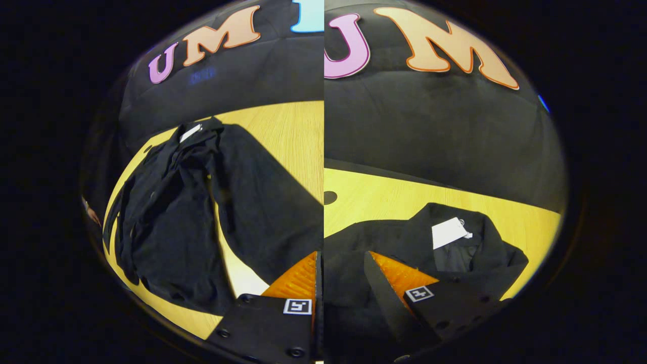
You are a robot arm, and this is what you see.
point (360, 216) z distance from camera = 0.326 metres
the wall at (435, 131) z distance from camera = 0.304 metres
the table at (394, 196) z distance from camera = 0.360 metres
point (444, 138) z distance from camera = 0.300 metres
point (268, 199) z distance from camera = 0.172 metres
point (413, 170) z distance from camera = 0.392 metres
